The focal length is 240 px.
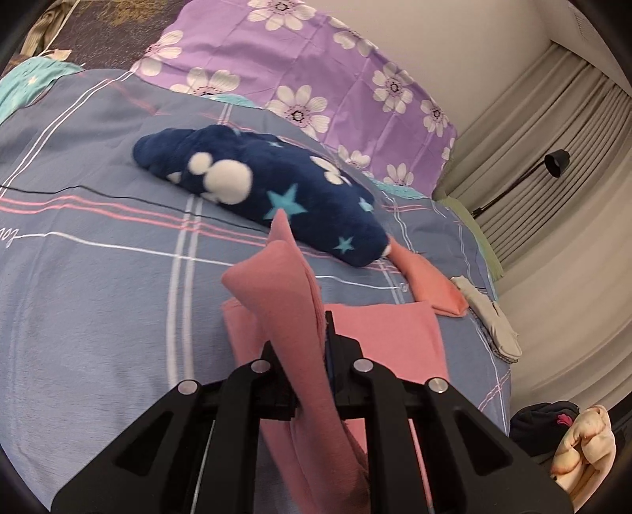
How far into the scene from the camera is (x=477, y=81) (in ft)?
3.108

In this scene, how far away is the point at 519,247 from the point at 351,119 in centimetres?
107.8

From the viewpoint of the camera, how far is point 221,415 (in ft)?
0.178

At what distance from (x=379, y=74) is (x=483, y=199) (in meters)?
0.966

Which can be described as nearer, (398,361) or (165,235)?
(165,235)

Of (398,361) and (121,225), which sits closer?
(121,225)

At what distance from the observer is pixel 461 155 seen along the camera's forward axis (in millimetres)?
1316

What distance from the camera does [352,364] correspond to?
0.081m

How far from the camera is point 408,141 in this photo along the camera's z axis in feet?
3.318

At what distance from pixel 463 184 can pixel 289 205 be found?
1.479 m

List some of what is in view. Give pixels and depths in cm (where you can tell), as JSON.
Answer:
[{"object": "black lamp", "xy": [553, 166]}, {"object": "small pink garment", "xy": [300, 301]}, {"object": "blue plaid bedspread", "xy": [99, 277]}, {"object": "purple flowered pillow", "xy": [316, 71], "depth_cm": 70.0}]

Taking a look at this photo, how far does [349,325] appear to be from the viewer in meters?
0.263

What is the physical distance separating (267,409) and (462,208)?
57.14 inches

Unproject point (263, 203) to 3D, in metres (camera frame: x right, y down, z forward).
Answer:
(-0.061, -0.067, 0.295)

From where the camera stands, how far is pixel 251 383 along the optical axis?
71 mm

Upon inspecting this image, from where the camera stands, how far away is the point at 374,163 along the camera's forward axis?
0.979 metres

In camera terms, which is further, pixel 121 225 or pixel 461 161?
pixel 461 161

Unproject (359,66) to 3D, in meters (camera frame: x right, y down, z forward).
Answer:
(0.190, -0.764, 0.743)
